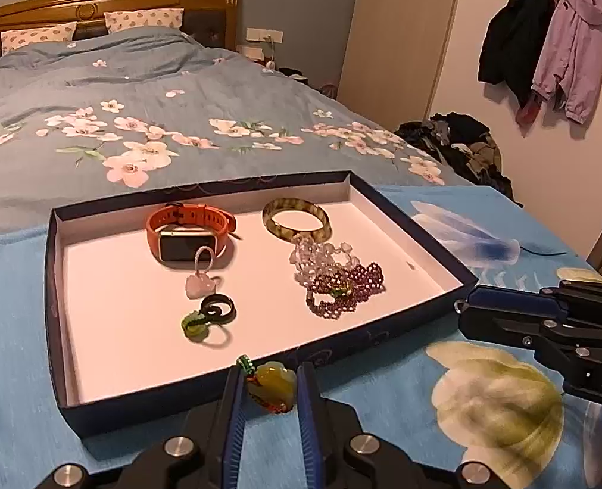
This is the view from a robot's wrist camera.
the spot at pixel 225,414 → the spot at pixel 172,478 length (centimetres)	3
the spot at pixel 172,478 depth estimate (centimetres)	6
sensor-to-spot at pixel 464,181 distance (centimetres)	82
the spot at pixel 377,68/the spot at pixel 225,414 farther from lens	spot at pixel 377,68
